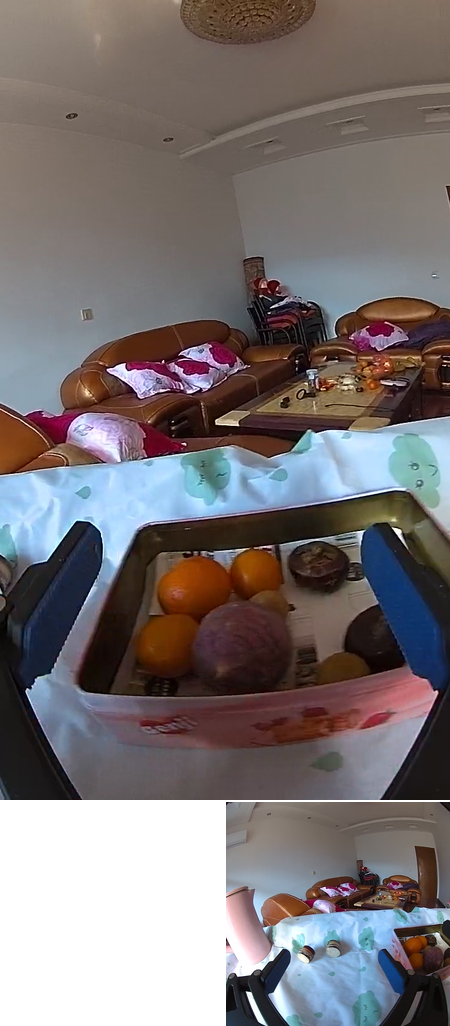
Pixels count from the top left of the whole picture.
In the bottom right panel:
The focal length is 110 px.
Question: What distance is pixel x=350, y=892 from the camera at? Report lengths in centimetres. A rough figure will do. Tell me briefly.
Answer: Seen from the camera, pixel x=350, y=892 lies at a depth of 276 centimetres.

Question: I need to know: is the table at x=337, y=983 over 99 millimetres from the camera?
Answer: Yes

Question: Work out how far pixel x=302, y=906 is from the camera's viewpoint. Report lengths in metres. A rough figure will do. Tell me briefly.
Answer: The camera is separated from pixel x=302, y=906 by 1.14 metres.

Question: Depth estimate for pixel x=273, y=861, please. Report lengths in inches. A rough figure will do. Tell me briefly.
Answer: Measured from the camera, pixel x=273, y=861 is 71 inches away.

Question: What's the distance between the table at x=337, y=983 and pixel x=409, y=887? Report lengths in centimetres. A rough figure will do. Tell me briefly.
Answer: The segment joining the table at x=337, y=983 and pixel x=409, y=887 has a length of 373 centimetres.

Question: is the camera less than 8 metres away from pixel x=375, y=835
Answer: Yes

